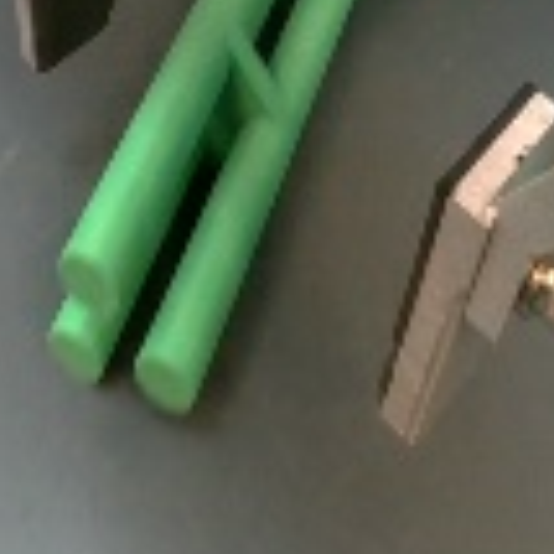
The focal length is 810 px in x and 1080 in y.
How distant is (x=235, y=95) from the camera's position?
6.62 inches

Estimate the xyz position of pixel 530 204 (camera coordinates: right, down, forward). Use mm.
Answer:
(30, -6, 103)

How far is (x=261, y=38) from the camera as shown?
210 millimetres

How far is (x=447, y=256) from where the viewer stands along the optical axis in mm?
108

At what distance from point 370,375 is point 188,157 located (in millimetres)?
48

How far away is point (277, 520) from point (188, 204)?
0.060 metres

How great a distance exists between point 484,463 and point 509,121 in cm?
6.2

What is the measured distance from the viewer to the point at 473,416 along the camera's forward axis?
162 mm

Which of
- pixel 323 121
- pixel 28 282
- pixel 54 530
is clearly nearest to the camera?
pixel 54 530

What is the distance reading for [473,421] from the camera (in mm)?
162

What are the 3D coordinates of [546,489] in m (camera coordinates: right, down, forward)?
(0.049, 0.030, 0.156)

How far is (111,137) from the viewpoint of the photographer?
7.49 inches

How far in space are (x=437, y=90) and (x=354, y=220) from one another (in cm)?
4.1

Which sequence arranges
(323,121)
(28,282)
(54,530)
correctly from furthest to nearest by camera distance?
1. (323,121)
2. (28,282)
3. (54,530)

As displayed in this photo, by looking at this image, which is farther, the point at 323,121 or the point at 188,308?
the point at 323,121

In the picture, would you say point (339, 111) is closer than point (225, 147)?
No

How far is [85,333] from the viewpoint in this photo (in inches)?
5.31

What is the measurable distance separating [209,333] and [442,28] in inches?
4.22

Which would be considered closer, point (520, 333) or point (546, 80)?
point (520, 333)

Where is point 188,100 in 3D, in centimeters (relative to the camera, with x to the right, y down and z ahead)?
(-1.7, -2.5, 15.3)

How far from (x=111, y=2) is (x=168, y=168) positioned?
37mm

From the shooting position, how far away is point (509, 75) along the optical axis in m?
0.214

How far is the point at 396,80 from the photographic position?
20.9 cm
